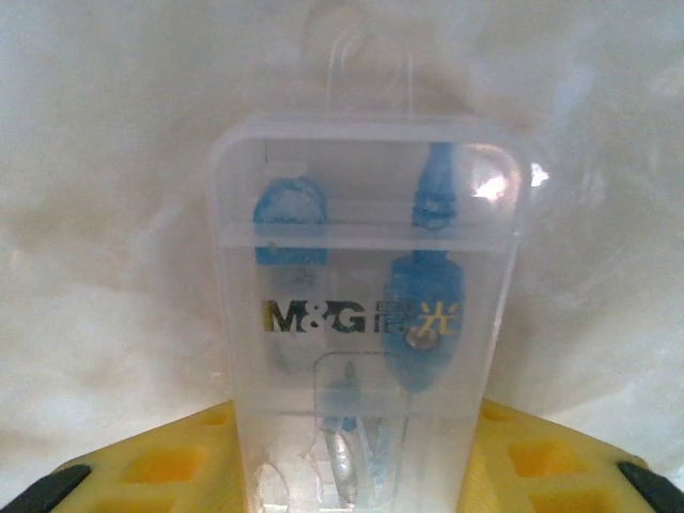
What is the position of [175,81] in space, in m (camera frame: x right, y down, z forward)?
(-0.025, -0.027, 0.063)

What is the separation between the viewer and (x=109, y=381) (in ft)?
0.297

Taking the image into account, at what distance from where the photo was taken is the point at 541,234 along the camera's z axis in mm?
72

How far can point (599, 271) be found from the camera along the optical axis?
7.5 cm

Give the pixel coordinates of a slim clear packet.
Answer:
(369, 310)

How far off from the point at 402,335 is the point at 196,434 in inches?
1.59

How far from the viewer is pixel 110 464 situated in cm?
6.4

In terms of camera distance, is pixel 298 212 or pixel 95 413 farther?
pixel 95 413

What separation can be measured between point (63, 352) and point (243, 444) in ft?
0.150

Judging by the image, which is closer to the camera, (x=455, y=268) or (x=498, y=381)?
(x=455, y=268)

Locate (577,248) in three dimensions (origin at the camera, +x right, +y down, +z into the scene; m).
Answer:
(0.041, -0.002, 0.073)

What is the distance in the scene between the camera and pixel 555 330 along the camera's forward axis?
3.20 inches

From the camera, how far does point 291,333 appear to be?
0.222 feet

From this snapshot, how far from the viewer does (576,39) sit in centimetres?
5.9

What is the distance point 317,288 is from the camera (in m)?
0.065

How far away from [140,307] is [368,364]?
46 millimetres

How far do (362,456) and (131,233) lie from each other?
5.8 centimetres
